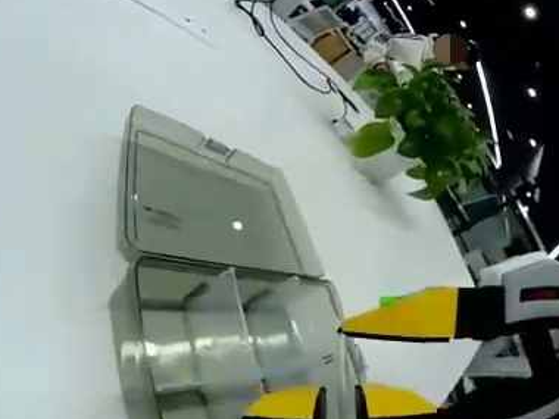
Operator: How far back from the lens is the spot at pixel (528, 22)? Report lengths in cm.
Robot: around 249.3 cm
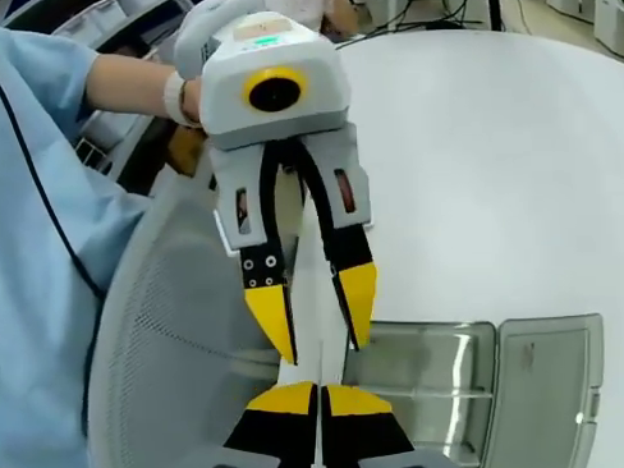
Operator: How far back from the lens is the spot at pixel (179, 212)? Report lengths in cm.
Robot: around 23.1 cm
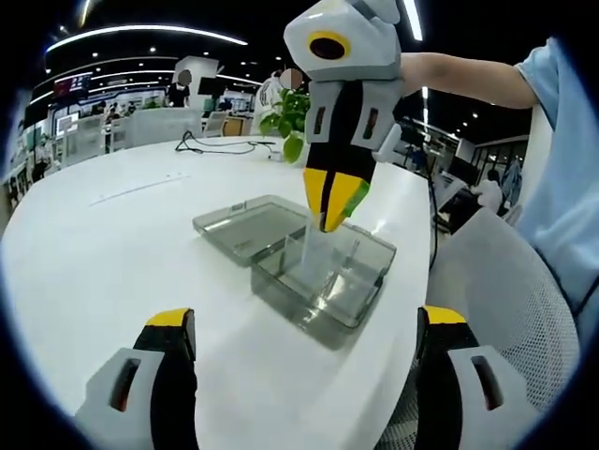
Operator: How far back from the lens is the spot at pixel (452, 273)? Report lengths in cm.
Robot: around 26.0 cm
